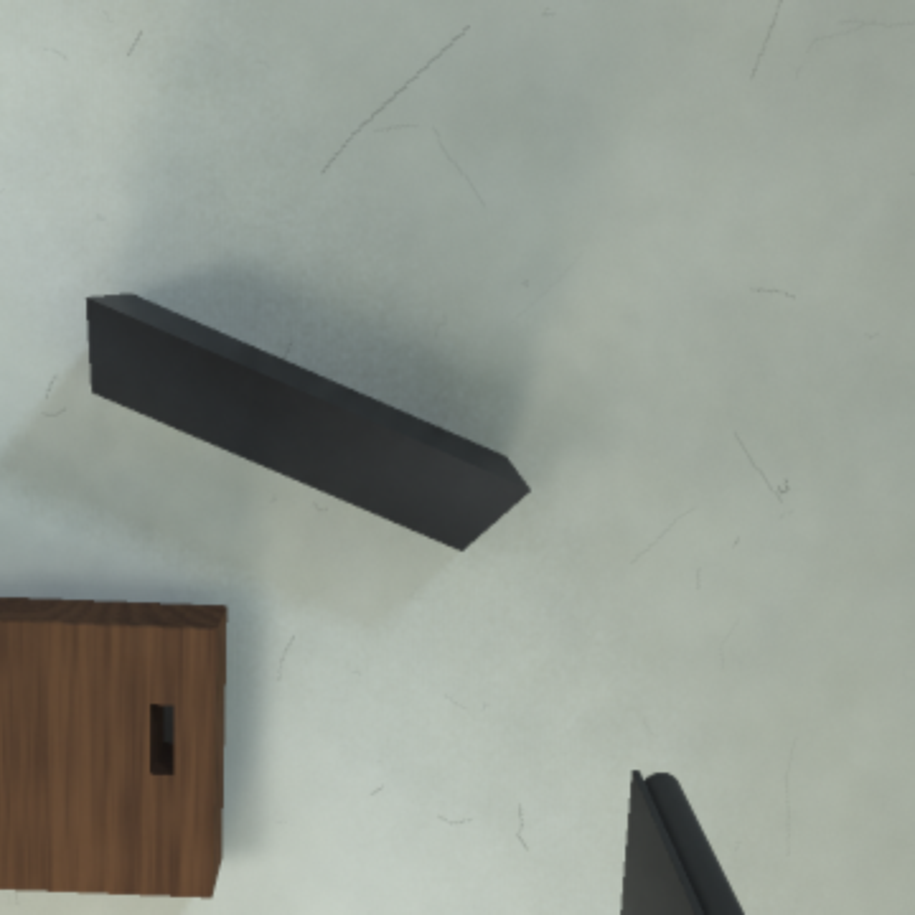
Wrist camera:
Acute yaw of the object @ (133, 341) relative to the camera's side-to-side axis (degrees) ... 24
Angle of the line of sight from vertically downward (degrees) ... 10
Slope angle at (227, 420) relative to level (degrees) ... 60
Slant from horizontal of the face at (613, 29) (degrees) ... 0
